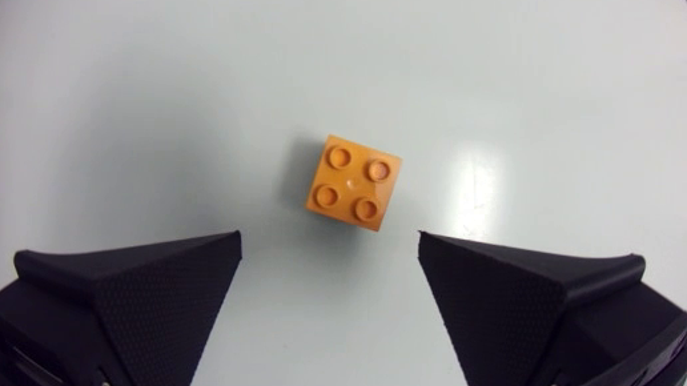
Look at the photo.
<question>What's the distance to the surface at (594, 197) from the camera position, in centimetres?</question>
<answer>16.0 cm</answer>
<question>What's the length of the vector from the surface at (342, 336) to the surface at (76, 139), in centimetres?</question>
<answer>23.0 cm</answer>
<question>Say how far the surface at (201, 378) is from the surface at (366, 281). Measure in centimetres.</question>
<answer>13.9 cm</answer>
